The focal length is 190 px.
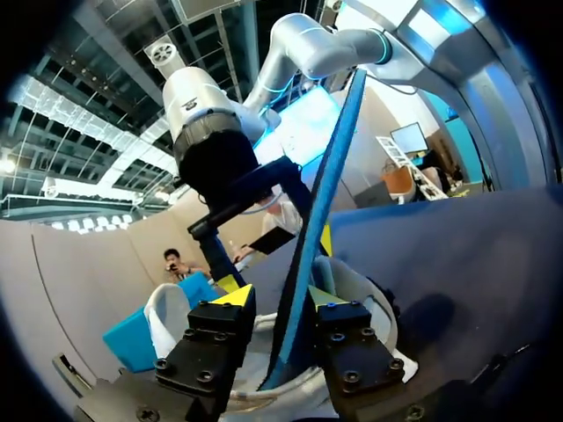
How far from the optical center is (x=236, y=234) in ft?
7.679

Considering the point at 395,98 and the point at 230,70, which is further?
the point at 230,70

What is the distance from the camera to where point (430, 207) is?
29.6 centimetres

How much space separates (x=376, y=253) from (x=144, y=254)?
2.571 metres

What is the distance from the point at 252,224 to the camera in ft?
7.556

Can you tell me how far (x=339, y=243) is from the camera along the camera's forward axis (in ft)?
1.630

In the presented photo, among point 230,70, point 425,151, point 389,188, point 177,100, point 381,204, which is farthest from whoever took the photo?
point 230,70

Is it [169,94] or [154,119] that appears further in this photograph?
[154,119]

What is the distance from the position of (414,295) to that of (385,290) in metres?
0.049

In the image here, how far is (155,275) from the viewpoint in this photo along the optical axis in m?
1.918

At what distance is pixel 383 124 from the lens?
215.8 cm

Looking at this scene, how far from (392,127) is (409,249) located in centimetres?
280.7

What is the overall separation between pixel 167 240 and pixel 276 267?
2.259 m

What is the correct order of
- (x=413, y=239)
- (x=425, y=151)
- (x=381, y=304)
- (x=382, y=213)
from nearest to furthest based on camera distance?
(x=381, y=304), (x=413, y=239), (x=382, y=213), (x=425, y=151)

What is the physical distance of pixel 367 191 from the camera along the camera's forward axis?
4.677 feet

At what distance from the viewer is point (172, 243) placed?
2305 mm

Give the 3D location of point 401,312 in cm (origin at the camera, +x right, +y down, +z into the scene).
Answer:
(13.2, 10.6, 15.1)

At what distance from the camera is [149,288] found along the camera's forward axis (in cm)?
178.5

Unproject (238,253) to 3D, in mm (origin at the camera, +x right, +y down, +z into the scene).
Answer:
(-445, 412, 1945)

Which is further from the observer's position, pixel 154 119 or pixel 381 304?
pixel 154 119

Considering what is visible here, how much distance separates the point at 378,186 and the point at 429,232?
4.066 ft

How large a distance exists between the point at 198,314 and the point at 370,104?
10.030 ft

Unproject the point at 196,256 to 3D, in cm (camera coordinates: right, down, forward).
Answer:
(-121.7, 59.6, 247.8)
